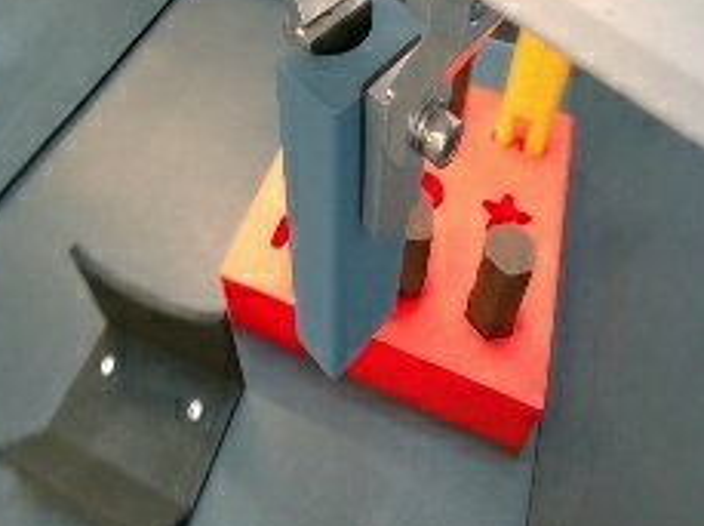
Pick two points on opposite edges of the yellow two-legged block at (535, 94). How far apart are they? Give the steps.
Physical size ≈ 4.1 cm
Opposite edges: (504, 87), (558, 100)
Apparent size = √((558 - 504)² + (100 - 87)²) = 56 px
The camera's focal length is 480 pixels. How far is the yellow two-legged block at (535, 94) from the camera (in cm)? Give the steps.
Depth = focal length × physical size / apparent size = 480 × 4.1 / 56 = 35.1 cm
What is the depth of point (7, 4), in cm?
47.8
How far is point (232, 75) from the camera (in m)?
0.539
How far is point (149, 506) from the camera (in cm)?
30.0
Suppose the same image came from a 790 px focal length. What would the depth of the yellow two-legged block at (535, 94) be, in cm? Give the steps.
Depth = focal length × physical size / apparent size = 790 × 4.1 / 56 = 57.8 cm
